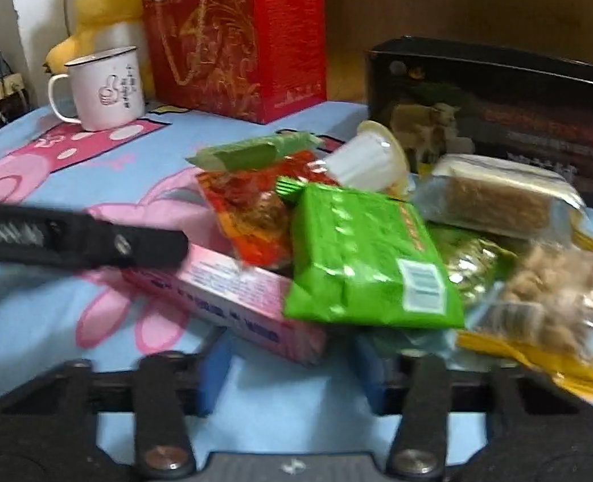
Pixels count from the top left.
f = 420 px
Depth order question: does pixel (356, 418) come after pixel (390, 94) going away from the camera? Return a boolean. Answer: false
Is pixel (101, 197) out past 0.2 metres from the camera? Return a boolean. Answer: true
How far into the scene is pixel (480, 339), counting from the camera? Answer: 0.145 metres
Pixel (352, 382) — depth? Answer: 0.153 metres
Compared with pixel (88, 298), is pixel (294, 52) closer to the camera? Return a boolean. Answer: false
